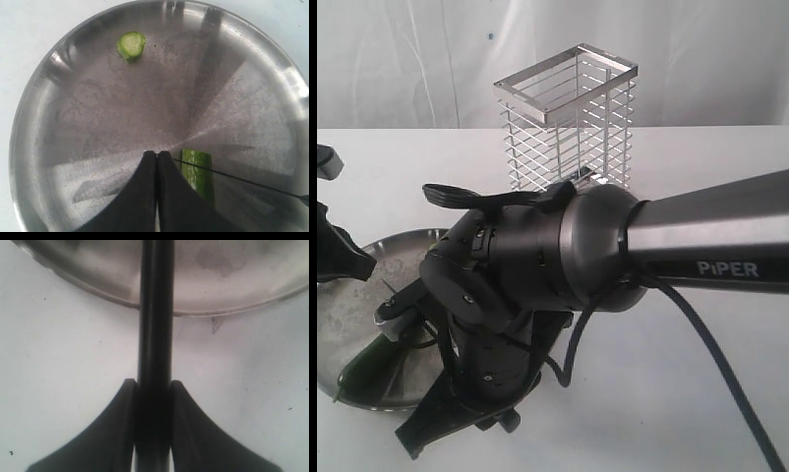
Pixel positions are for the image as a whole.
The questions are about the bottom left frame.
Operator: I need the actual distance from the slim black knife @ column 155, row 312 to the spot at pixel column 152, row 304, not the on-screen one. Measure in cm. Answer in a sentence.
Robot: The real-world distance between the slim black knife @ column 155, row 312 and the spot at pixel column 152, row 304 is approximately 0.4cm.
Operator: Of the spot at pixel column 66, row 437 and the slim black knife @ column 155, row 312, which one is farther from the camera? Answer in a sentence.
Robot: Looking at the slim black knife @ column 155, row 312 and the spot at pixel column 66, row 437, the one further back is the spot at pixel column 66, row 437.
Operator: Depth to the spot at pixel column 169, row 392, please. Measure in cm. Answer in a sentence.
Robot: The distance between the lens and the spot at pixel column 169, row 392 is 10.8cm.
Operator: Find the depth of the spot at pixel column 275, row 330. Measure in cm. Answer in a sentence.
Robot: The z-distance from the camera to the spot at pixel column 275, row 330 is 15.9cm.
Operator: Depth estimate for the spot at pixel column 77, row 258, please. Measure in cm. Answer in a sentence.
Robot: Looking through the camera, the spot at pixel column 77, row 258 is about 13.1cm away.
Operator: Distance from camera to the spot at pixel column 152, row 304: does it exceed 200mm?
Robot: No.
